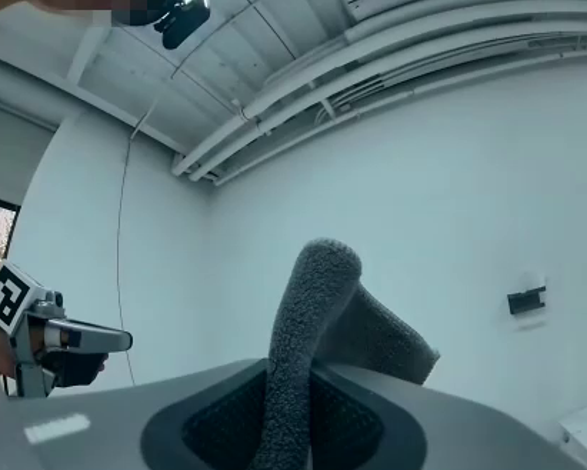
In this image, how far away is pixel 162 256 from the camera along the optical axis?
162.5 centimetres

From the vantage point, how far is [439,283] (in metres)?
0.958

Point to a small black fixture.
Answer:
(527,303)

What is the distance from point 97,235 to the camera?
4.041 ft

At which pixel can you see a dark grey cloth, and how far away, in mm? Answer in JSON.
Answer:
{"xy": [302, 326], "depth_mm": 96}

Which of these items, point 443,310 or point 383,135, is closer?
point 443,310

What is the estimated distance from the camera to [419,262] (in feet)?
3.428

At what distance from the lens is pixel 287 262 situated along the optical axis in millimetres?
1501

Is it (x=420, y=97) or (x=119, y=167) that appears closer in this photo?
(x=420, y=97)

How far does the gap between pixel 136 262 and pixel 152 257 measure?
5.48 inches

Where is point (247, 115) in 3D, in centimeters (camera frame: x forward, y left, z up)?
(144.3, 32.3, 86.7)

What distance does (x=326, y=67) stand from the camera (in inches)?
45.74

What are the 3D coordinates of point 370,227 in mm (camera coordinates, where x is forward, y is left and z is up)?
(1250, -461, 47)

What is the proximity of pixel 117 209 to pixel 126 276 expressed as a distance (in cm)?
53.4

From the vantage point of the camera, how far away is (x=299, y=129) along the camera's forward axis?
1.835m

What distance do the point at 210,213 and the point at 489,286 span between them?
2.337 metres

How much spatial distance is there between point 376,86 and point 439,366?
1.801 m

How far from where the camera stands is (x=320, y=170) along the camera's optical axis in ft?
5.167

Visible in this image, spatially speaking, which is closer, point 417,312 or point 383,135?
point 417,312
